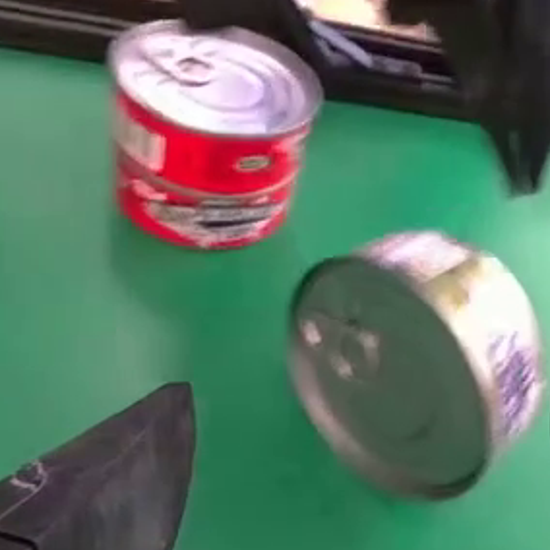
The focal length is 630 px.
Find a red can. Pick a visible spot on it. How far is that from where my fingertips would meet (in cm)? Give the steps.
Where the fingertips would meet: at (390, 415), depth ≈ 10.9 cm
Red can: at (210, 128), depth ≈ 23.7 cm
Ahead = object depth - fingertip depth = 23.7 - 10.9 = 12.8 cm
Right of the fingertips ≈ -5.5 cm
Down from the fingertips ≈ -8.6 cm
Straight-line distance = √(ahead² + right² + down²) = √(12.8² + (-5.5)² + (-8.6)²) = 16.4 cm
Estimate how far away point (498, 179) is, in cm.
38.3
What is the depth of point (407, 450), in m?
0.20
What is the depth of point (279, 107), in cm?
25.8
